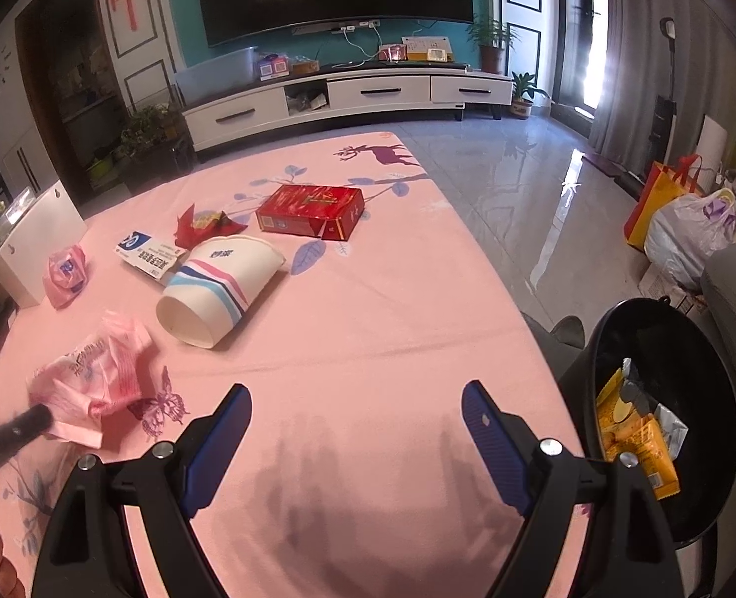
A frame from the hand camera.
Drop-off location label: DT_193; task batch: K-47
Operator: From where this photo was taken, how far away is the red carton seen at (314, 210) (meters)? Tell me briefly.
Robot: Somewhere near 0.269 m.
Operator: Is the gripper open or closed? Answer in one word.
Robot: Open
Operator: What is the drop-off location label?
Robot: The drop-off location label is DT_193.
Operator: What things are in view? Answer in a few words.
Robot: Paper cup, red box, crumpled wrappers, trash bin, bags, TV cabinet, plants
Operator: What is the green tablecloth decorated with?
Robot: The tablecloth is pink, not green, and it is decorated with leaves, a deer and a butterfly.
